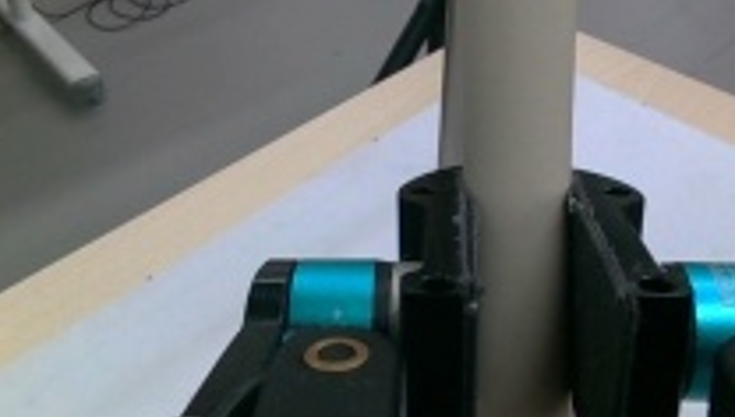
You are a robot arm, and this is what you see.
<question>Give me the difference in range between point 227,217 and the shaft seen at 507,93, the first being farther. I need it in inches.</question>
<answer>17.8</answer>
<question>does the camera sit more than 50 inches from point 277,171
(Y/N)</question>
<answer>N</answer>
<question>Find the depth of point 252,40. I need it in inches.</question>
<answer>77.4</answer>
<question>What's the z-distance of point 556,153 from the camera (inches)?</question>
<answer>3.5</answer>
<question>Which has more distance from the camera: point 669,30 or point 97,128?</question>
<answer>point 669,30</answer>
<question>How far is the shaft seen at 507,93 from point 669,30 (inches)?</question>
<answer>85.2</answer>
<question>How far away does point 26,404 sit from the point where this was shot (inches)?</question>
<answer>16.7</answer>
